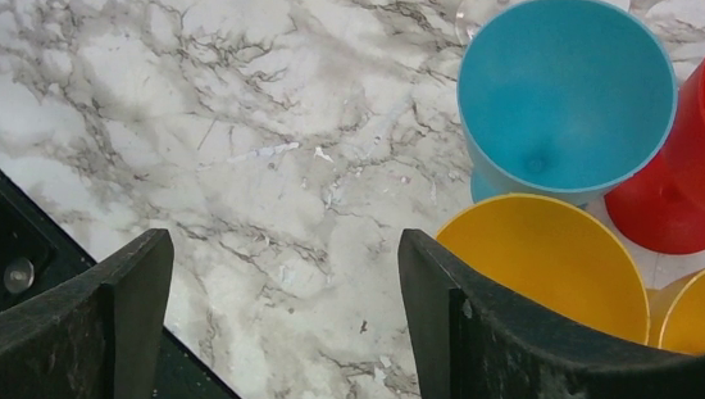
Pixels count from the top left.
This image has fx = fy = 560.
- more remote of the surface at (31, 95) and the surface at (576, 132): the surface at (31, 95)
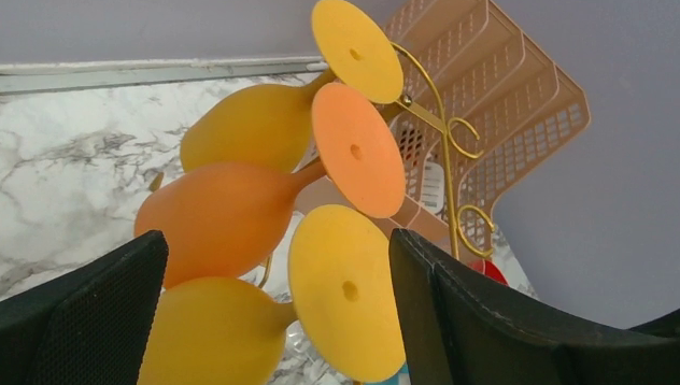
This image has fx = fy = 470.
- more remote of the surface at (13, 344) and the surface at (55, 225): the surface at (55, 225)
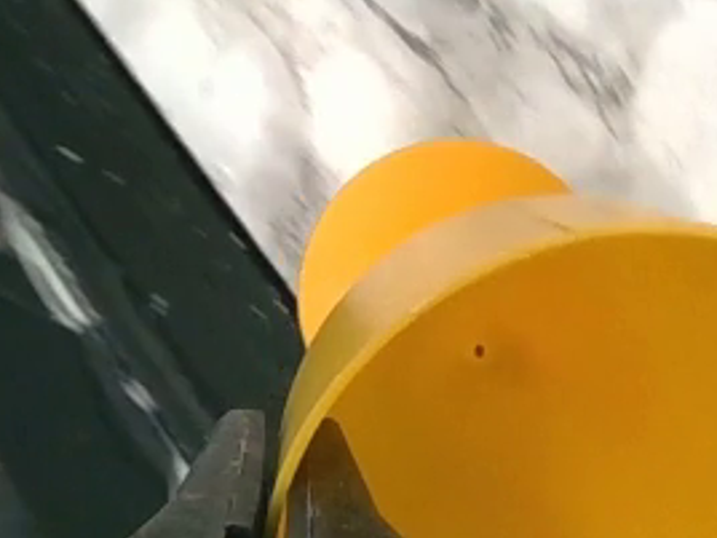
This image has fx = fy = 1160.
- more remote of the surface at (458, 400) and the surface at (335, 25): the surface at (335, 25)
